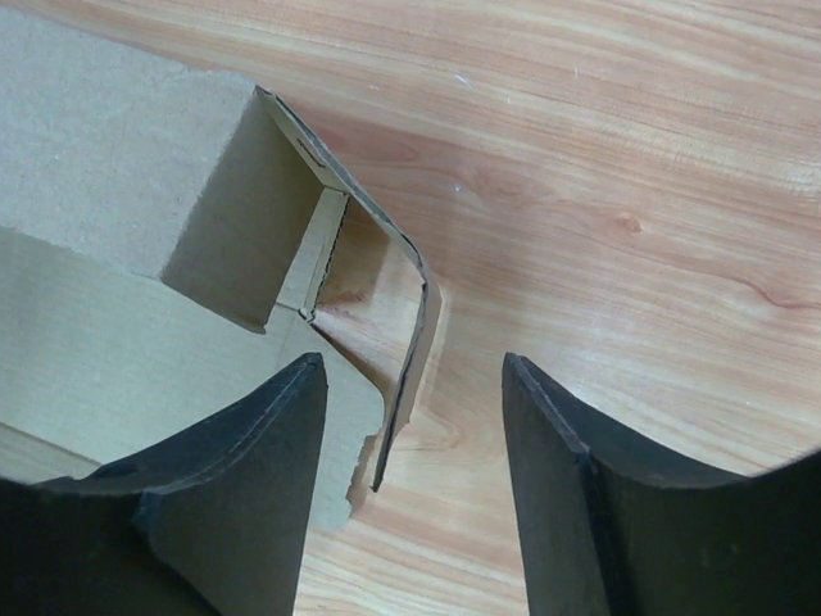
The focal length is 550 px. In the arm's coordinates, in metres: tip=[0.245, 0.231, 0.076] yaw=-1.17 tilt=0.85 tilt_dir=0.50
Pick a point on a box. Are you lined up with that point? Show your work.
Box: at (113, 195)
Going straight down, the gripper lands at: (417, 347)
Error right in the image ~ -0.051 m
Error up in the image ~ 0.042 m
Image right, in the arm's axes = (cos(yaw), sin(yaw)) = (cos(-1.17), sin(-1.17)) = (0.390, -0.921)
Image up, in the arm's axes = (-sin(yaw), cos(yaw)) = (0.921, 0.390)
Move = error right * image right + error up * image up = -0.051 * (0.390, -0.921) + 0.042 * (0.921, 0.390) = (0.019, 0.063) m
New position = tip + move = (0.245, 0.231) + (0.019, 0.063) = (0.264, 0.294) m
Length of the move = sqrt(0.019**2 + 0.063**2) = 0.066 m
Lined up (within 0.02 m)? 0.066 >= 0.02, so no
